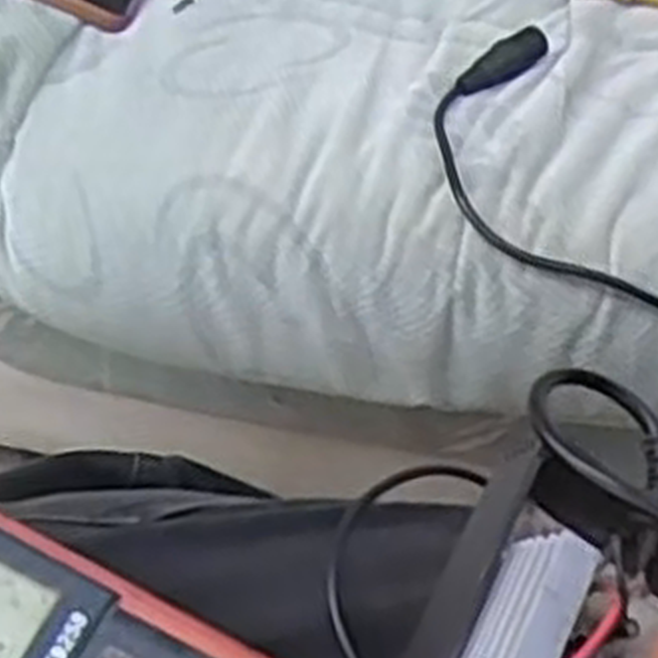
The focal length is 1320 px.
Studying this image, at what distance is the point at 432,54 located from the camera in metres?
0.669

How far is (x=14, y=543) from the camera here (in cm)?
35.2

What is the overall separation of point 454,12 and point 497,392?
21.8 cm

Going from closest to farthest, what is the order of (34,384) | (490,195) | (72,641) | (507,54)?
1. (72,641)
2. (490,195)
3. (507,54)
4. (34,384)

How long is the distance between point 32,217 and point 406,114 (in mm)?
183

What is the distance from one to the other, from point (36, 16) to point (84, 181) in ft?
0.350

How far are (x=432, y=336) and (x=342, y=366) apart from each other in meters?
0.050

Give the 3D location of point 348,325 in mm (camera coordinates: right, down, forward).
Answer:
(9, -2, 607)

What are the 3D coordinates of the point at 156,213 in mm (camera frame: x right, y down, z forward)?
(-79, -53, 605)

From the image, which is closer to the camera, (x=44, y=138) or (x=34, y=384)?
(x=44, y=138)

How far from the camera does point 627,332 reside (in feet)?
1.915

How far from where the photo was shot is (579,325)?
1.920 feet

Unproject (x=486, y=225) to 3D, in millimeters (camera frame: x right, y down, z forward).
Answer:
(70, -46, 585)

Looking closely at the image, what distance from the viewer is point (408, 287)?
590 mm

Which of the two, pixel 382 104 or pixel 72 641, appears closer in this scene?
pixel 72 641

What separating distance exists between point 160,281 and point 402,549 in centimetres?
25.0

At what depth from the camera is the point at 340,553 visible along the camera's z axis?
390 millimetres

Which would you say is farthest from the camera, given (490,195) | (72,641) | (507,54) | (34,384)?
(34,384)

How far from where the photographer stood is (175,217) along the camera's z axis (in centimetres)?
60.2

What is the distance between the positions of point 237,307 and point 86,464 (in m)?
0.163

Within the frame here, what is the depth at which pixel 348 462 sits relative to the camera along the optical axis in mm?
774

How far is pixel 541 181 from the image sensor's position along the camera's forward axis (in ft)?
1.958
